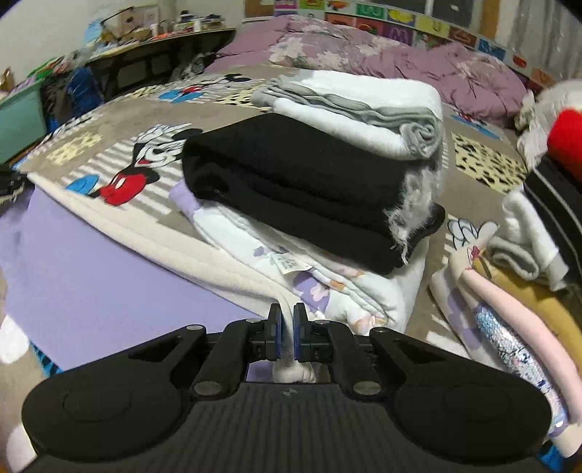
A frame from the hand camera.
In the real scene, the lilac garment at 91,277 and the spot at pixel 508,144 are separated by 107.6 centimetres, point to point.
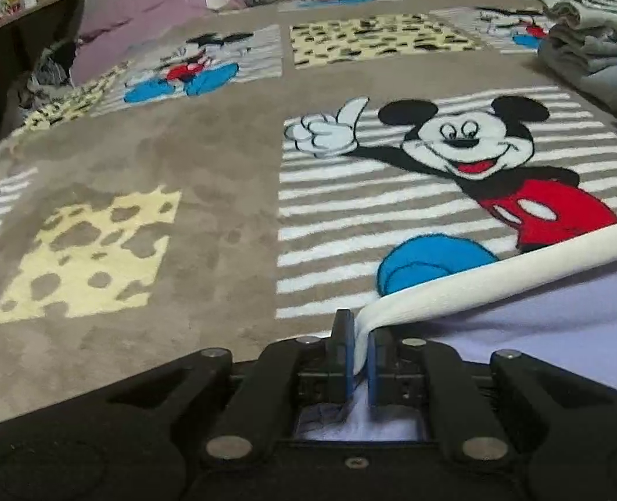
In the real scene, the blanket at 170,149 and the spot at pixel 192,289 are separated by 20.0 centimetres, point to point.
